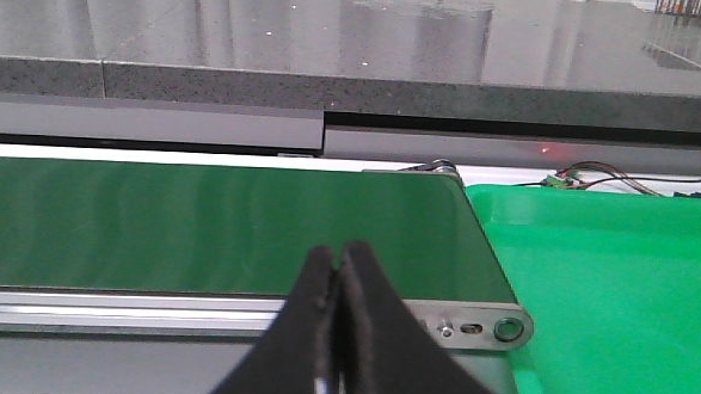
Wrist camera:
In the left-right direction, the green tray at x=614, y=274 is displaced from the claw by 21.6 cm to the right.
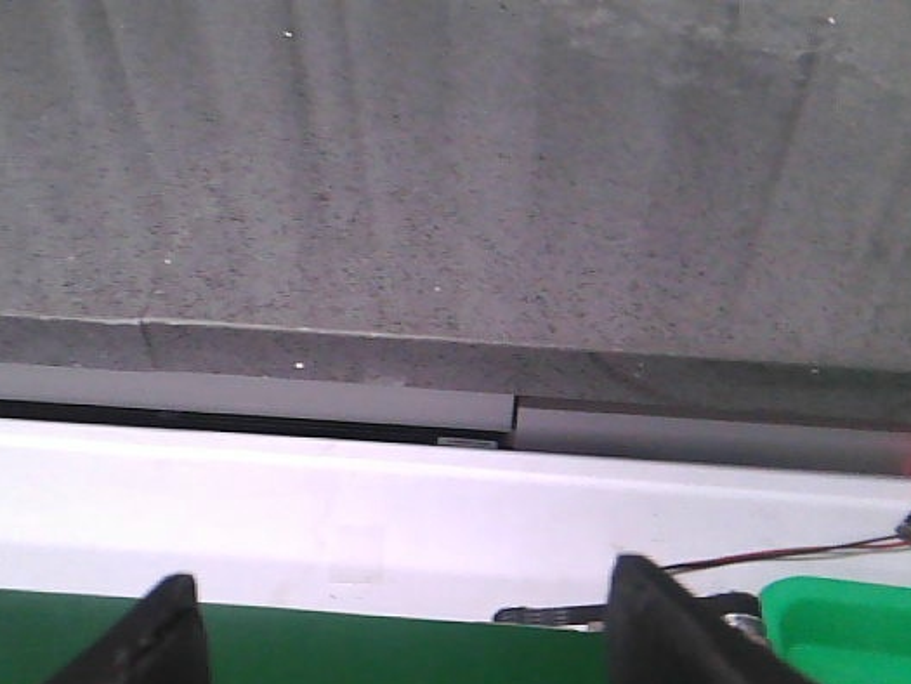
In the left-right direction, the green tray at x=877, y=643 is displaced from the claw by 24.0 cm to the right.
